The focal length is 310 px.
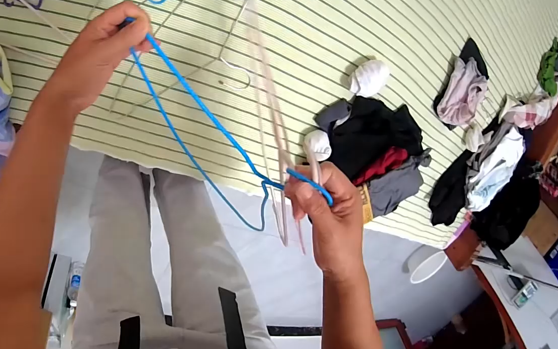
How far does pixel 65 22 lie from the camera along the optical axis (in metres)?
0.41

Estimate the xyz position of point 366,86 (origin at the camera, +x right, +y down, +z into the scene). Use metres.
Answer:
(0.191, -0.181, 0.625)

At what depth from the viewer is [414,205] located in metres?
1.01

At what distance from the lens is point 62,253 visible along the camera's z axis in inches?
42.80

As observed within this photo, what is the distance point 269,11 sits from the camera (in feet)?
1.73

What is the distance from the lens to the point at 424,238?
121.1 cm

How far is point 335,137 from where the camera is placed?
2.318 feet

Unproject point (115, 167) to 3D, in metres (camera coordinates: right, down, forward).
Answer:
(-0.415, -0.018, 0.718)

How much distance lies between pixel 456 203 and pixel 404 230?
0.23 m

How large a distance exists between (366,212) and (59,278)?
1.18 meters

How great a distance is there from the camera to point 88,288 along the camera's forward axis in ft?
1.44

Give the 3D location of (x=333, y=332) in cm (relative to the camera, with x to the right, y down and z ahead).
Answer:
(7.7, 19.6, 35.3)

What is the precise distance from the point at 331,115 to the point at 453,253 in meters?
1.04

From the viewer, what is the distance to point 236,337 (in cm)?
37.0

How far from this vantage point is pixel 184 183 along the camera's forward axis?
29.90 inches

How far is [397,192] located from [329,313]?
22.24 inches

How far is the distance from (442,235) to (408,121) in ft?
2.44
